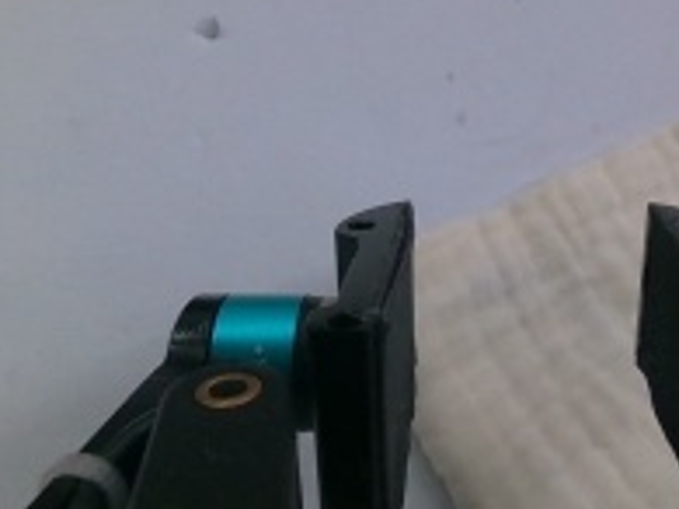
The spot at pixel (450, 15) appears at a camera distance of 18.3 cm.
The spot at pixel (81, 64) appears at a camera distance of 16.4 cm.
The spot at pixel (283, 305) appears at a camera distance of 8.6 cm.
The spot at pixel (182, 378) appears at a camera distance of 7.6 cm.
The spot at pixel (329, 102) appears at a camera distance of 16.5 cm.
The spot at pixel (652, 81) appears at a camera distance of 17.9 cm.
